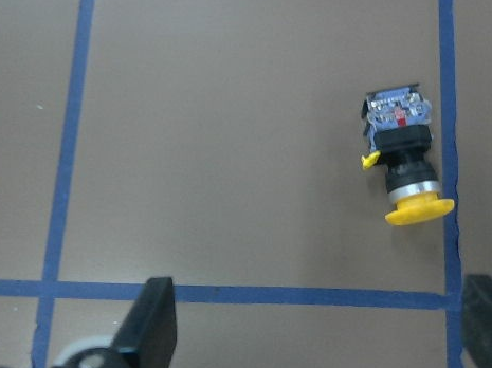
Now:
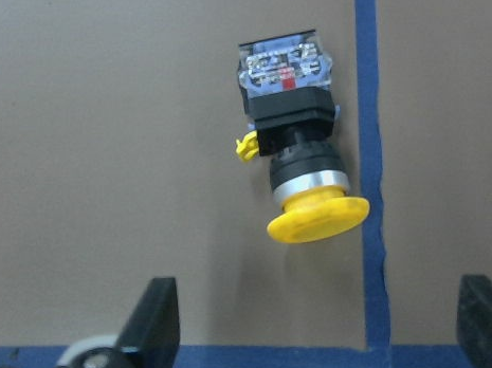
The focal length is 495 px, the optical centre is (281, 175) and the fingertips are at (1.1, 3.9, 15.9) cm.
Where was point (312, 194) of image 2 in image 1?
[418, 196]
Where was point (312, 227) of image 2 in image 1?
[417, 217]
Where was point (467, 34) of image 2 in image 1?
out of view
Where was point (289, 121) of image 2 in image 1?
[402, 147]
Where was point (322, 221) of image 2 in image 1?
[426, 214]
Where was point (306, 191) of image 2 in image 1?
[414, 195]
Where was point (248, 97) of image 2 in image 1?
[374, 130]
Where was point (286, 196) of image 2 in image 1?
[399, 197]
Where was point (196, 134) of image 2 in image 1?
[329, 148]
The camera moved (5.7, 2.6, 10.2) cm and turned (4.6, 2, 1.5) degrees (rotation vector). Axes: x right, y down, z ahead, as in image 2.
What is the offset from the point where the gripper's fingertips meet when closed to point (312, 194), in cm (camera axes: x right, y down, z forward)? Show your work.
Same point in image 1: (418, 196)
Lens distortion: small
Without the rotation = (418, 196) rotated by (-4.6, -2, -1.5) degrees = (401, 232)
Disparity in x = 401 - 312 = 89 px
Pixels from centre = 401 - 281 = 120 px
Depth = (focal length * move right - pixels from centre * move ahead) / disparity = (495 * 5.7 - 120 * 10.2) / 89 = (2821.5 - 1224) / 89 = 1597.5 / 89 = 17.9 cm
Right of the camera = (x - centre x) * depth / focal length = (312 - 281) * 17.9 / 495 = 1.1 cm
Down from the camera = (y - centre y) * depth / focal length = (194 - 175) * 17.9 / 495 = 0.7 cm
From the fingertips = (right, down, depth) - fingertips = (1.1, 0.7, 17.9) - (1.1, 3.9, 15.9) = (0.0, -3.2, 2.0) cm
Is that point where the fingertips would close? no
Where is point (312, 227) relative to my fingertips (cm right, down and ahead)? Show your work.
Same point in image 1: (417, 217)
Lens distortion: small
Without the rotation = (417, 217) rotated by (-4.6, -2, -1.5) degrees = (401, 253)
Disparity in x = 401 - 312 = 89 px
Pixels from centre = 401 - 281 = 120 px
Depth = (focal length * move right - pixels from centre * move ahead) / disparity = (495 * 5.7 - 120 * 10.2) / 89 = (2821.5 - 1224) / 89 = 1597.5 / 89 = 17.9 cm
Right of the camera = (x - centre x) * depth / focal length = (312 - 281) * 17.9 / 495 = 1.1 cm
Down from the camera = (y - centre y) * depth / focal length = (227 - 175) * 17.9 / 495 = 1.9 cm
From the fingertips = (right, down, depth) - fingertips = (1.1, 1.9, 17.9) - (1.1, 3.9, 15.9) = (0.0, -2.0, 2.0) cm
Is that point where the fingertips would close? no
